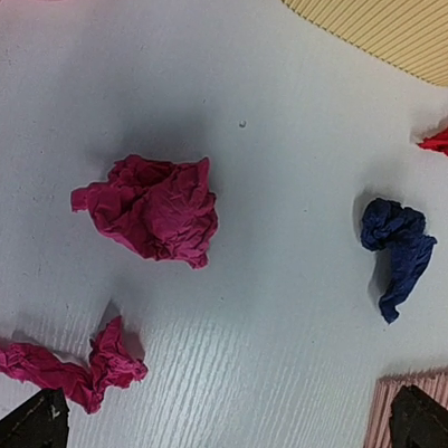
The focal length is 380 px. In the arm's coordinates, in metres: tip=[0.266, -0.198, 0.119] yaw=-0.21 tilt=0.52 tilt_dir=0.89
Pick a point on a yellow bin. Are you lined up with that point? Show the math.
Yellow bin: pixel (440, 16)
Where the gripper would land: (176, 319)
Offset right in the image ≈ 0.130 m
Offset up in the image ≈ 0.165 m
Image right, in the arm's axes = (cos(yaw), sin(yaw)) = (cos(-0.21), sin(-0.21)) = (0.978, -0.208)
Image up, in the arm's axes = (-sin(yaw), cos(yaw)) = (0.208, 0.978)
Move = offset right × image right + offset up × image up = 0.130 × (0.978, -0.208) + 0.165 × (0.208, 0.978) = (0.161, 0.134) m
Target = tip + move = (0.266, -0.198) + (0.161, 0.134) = (0.427, -0.064) m
Distance to move = √(0.161² + 0.134²) = 0.209 m
Lined up (within 0.02 m)? 0.209 ≥ 0.02, so no
